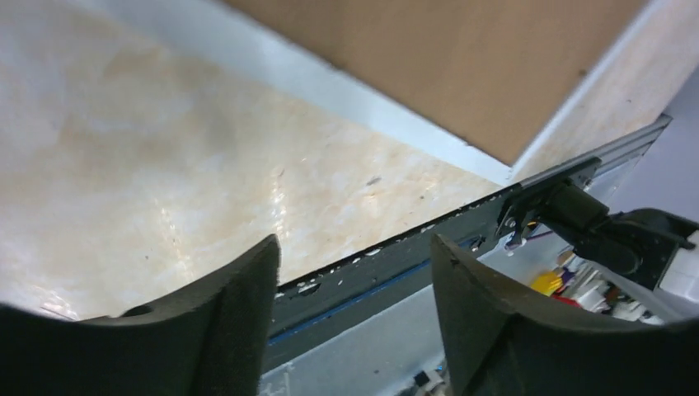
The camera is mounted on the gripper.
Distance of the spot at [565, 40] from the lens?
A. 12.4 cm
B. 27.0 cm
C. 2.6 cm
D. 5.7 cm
B

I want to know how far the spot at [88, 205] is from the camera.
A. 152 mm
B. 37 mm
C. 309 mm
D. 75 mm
A

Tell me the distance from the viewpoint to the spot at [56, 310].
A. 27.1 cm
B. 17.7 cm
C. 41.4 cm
B

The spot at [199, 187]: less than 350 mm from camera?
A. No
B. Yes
B

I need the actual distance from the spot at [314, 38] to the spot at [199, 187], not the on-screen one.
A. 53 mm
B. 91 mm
B

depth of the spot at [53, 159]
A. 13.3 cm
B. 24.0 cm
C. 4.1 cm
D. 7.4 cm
A

